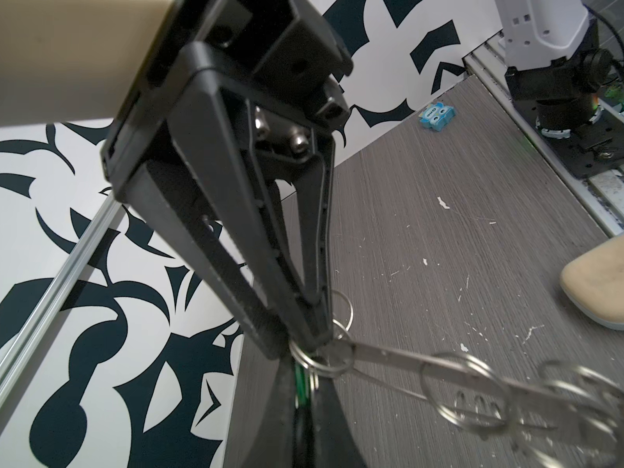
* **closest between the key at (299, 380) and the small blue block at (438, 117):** key
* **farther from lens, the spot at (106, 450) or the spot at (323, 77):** spot at (106, 450)
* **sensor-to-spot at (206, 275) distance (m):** 0.088
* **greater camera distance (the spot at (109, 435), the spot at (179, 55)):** spot at (109, 435)
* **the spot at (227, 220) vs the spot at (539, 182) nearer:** spot at (227, 220)
